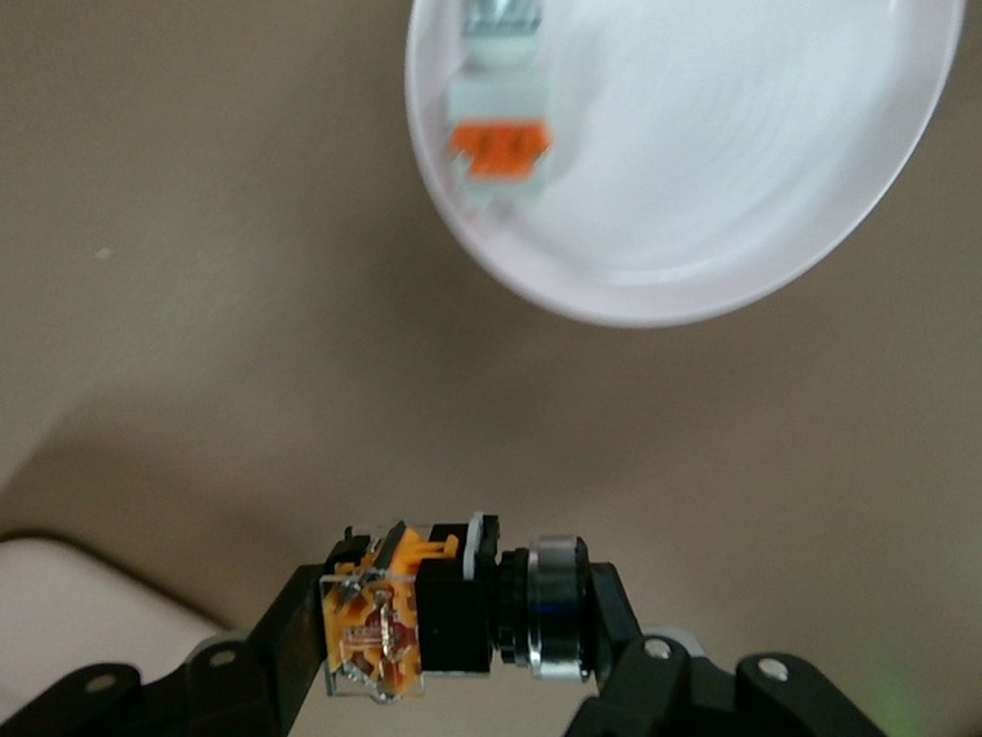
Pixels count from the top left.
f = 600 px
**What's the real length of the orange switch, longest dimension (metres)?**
0.035 m

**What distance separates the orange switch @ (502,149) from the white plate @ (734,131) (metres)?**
0.093 m

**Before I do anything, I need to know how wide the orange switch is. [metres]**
0.019 m

